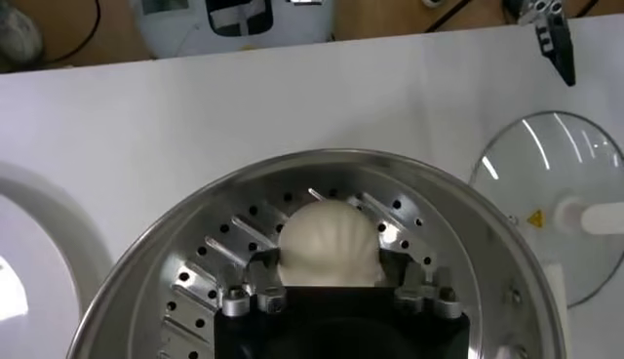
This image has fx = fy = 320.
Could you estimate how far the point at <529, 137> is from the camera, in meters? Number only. 0.461
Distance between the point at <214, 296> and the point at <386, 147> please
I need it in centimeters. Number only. 27.5
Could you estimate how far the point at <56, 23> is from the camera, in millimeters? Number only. 1024
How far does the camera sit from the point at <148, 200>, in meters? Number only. 0.366
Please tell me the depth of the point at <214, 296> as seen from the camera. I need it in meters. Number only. 0.252
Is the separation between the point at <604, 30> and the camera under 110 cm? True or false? true
